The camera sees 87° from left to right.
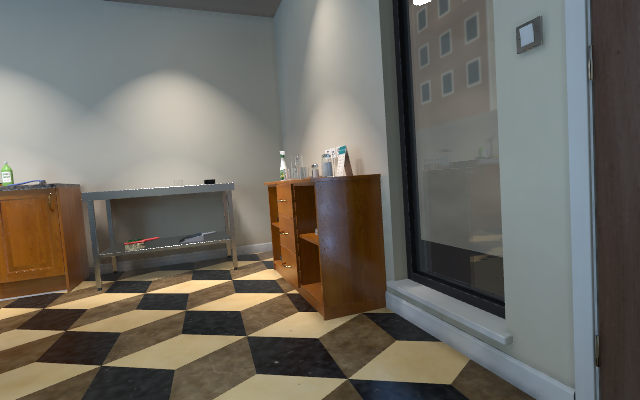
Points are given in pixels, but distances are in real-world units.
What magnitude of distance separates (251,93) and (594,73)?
11.302 feet

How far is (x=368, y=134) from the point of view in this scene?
2091 millimetres

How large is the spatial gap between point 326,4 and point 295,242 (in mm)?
1758

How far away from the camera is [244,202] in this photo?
388.9 cm

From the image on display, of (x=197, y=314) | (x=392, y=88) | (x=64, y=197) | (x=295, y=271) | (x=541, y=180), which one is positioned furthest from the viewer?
(x=64, y=197)

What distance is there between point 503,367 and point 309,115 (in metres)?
2.405

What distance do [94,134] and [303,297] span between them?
2.702m

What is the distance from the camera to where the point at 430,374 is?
132.8 centimetres

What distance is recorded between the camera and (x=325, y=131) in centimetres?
274.4

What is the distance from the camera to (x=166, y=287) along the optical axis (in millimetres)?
2780

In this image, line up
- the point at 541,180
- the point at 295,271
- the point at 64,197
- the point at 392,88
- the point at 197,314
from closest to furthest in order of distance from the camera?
1. the point at 541,180
2. the point at 392,88
3. the point at 197,314
4. the point at 295,271
5. the point at 64,197

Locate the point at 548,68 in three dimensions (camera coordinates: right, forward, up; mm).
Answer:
(690, 1027, 397)

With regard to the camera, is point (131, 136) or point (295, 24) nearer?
point (295, 24)

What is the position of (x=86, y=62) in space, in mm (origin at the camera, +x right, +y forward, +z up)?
(-2279, 3321, 1342)

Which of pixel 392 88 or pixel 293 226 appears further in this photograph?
pixel 293 226

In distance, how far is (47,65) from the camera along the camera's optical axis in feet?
10.544

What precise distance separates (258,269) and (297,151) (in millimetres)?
1244

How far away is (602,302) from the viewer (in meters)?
0.944

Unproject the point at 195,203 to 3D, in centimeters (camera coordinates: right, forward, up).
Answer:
(-135.6, 370.7, -3.8)

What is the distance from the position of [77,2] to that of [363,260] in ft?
12.059

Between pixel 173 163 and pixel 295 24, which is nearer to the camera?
pixel 295 24

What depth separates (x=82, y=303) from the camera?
251.4cm

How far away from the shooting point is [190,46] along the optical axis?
11.951 feet
